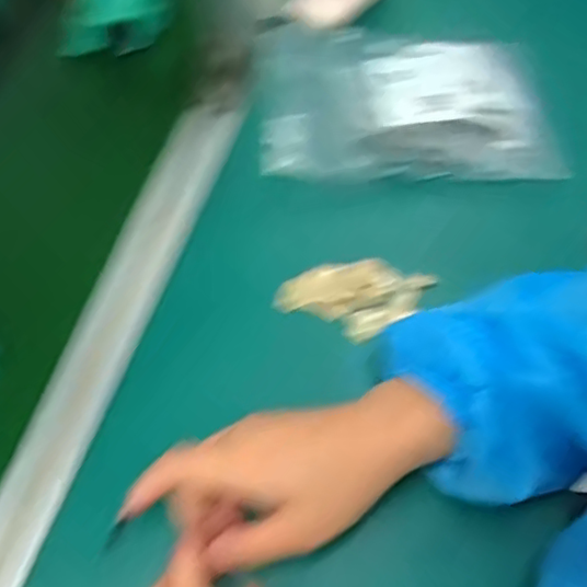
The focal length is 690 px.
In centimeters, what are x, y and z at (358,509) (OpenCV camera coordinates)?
(3.5, 11.7, 37.6)

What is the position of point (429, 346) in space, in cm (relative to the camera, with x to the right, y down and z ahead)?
(8.1, 3.2, 41.3)

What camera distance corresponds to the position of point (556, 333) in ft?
1.31

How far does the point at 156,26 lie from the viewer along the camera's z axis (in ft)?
1.90

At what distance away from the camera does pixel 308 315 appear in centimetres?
47.9

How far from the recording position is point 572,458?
39.2 cm

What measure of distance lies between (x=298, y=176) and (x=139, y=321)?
0.17 meters

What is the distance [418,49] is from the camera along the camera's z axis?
0.56m

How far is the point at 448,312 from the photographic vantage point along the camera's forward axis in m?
0.43

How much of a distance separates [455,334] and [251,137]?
0.21 m

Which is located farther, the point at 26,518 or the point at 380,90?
the point at 380,90

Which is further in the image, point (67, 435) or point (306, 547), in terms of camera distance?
point (67, 435)

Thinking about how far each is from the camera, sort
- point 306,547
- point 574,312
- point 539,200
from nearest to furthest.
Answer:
point 306,547 → point 574,312 → point 539,200

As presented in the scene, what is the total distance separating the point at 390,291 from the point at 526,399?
0.465ft

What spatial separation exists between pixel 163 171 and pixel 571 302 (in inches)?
12.84

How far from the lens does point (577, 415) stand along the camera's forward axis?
38.5 centimetres

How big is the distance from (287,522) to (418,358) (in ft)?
0.41

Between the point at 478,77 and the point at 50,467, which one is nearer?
the point at 50,467

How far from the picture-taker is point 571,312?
0.41 meters

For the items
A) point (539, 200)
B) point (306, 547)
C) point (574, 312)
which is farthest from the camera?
point (539, 200)

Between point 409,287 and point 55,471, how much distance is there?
0.26m

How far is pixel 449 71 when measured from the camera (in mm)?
546

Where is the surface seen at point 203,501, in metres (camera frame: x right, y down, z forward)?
(-0.048, 0.110, 0.367)
